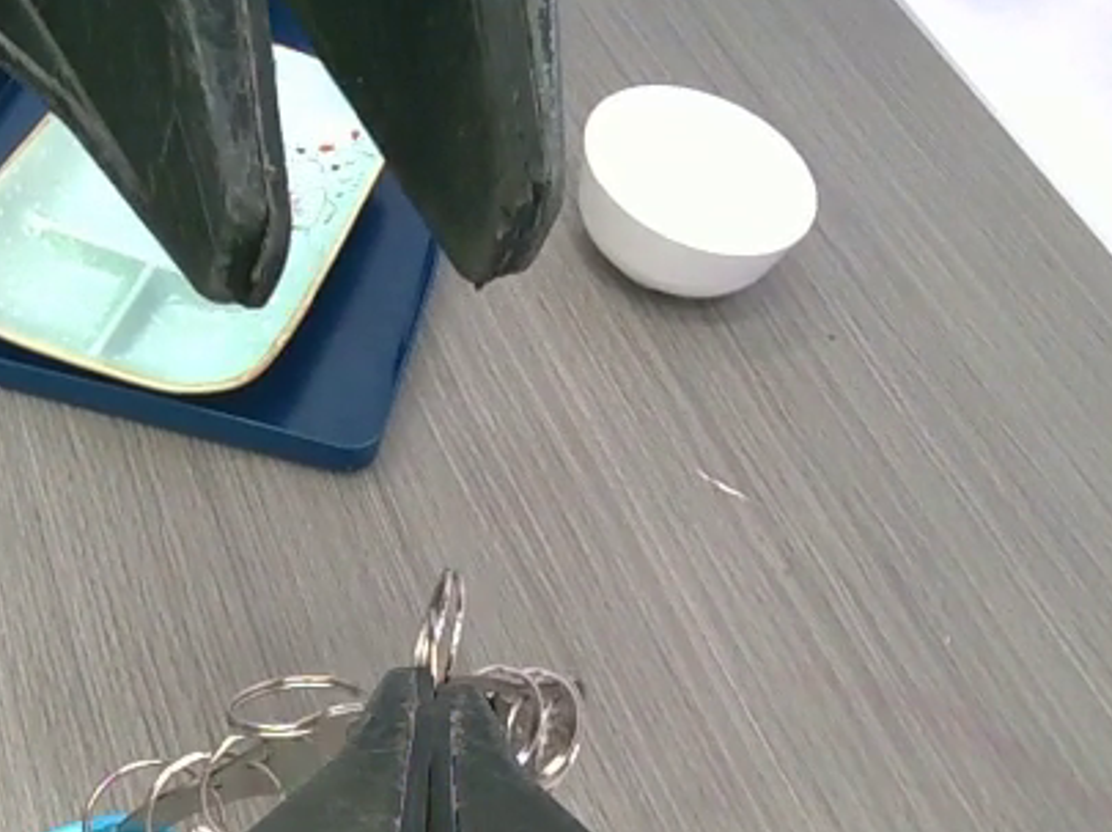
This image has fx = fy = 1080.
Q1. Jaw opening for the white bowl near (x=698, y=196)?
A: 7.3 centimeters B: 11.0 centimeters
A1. B: 11.0 centimeters

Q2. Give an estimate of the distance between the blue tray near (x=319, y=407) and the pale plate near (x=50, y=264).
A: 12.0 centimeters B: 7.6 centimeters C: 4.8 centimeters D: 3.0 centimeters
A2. A: 12.0 centimeters

